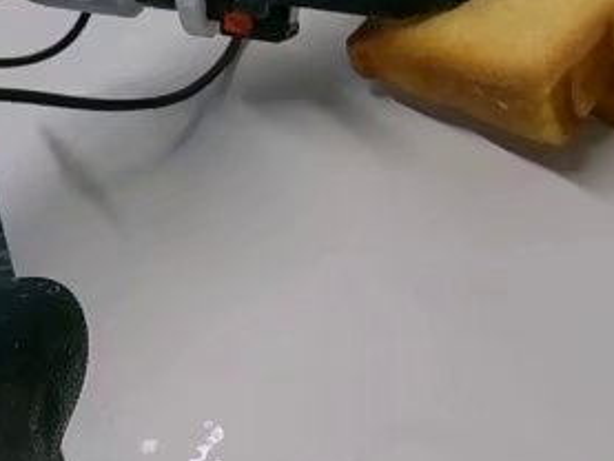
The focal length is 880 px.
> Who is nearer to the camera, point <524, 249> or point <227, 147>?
Point <524, 249>, by the look of it.
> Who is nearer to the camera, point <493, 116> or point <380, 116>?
Point <493, 116>, by the look of it.
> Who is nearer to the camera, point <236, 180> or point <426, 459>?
Point <426, 459>, by the look of it.
